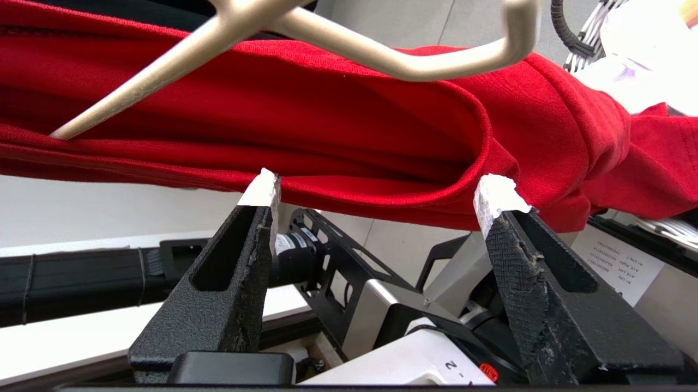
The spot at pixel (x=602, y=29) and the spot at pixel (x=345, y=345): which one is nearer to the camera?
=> spot at pixel (x=602, y=29)
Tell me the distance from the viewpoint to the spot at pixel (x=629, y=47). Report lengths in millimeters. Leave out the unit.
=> 389
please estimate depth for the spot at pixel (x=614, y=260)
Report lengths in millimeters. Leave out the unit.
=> 482
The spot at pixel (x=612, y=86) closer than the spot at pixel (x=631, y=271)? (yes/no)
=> yes
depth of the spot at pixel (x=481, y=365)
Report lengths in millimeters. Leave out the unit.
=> 389
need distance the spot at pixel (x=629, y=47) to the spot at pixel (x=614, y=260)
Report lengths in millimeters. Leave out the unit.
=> 276
